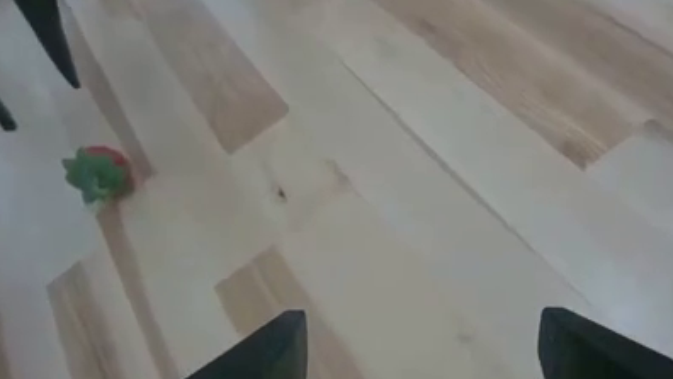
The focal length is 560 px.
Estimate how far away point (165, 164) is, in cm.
34.5
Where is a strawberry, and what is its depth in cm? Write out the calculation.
Pixel: (96, 170)
Edge pixels: (69, 182), (128, 166)
Apparent size = √((128 − 69)² + (182 − 166)²) = 61 px
Actual size ≈ 3.6 cm
Depth = focal length × actual size / apparent size = 560 × 3.6 / 61 = 33.0 cm
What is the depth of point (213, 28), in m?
0.401
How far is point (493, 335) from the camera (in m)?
0.237
